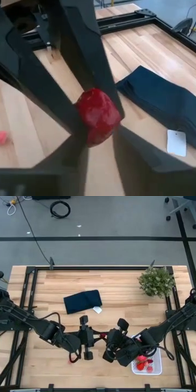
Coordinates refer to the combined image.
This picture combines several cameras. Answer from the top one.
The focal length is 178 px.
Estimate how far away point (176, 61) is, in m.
0.519
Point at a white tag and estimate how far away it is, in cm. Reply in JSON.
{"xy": [179, 143], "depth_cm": 34.6}
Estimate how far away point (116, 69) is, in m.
0.487
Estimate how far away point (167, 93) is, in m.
0.415
